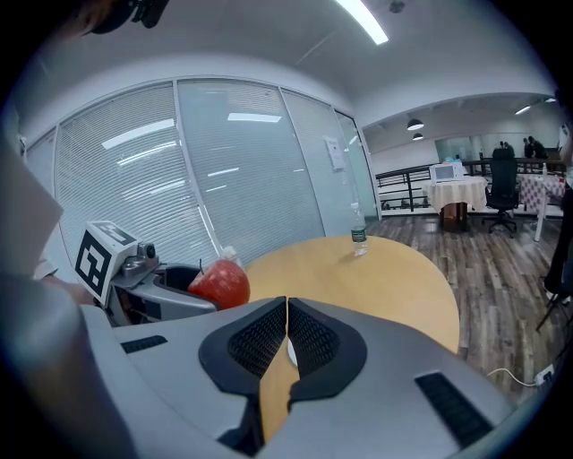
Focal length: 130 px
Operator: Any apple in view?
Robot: Yes
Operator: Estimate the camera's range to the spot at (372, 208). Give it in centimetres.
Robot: 246.8 centimeters
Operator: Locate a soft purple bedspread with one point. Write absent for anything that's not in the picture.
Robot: absent
